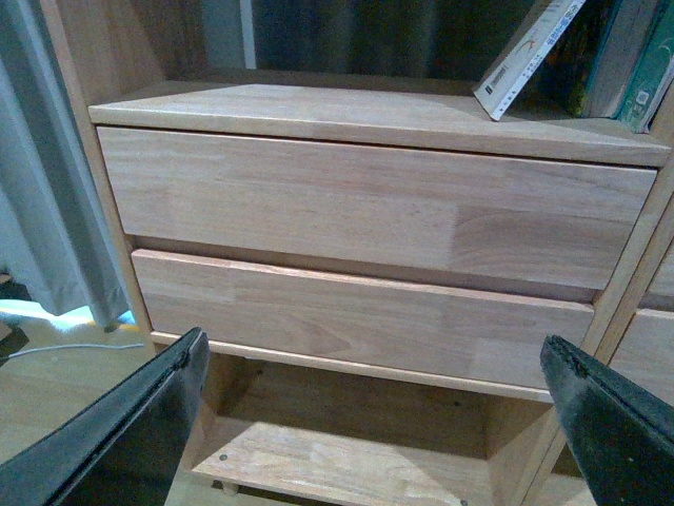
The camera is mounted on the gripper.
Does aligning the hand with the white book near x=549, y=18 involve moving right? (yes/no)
Yes.
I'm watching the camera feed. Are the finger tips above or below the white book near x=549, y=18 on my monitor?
Below.
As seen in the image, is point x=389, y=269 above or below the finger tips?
Above.
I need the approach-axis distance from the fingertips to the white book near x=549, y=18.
Approximately 38cm.
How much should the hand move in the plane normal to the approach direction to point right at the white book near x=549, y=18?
Right 19cm, up 7cm.
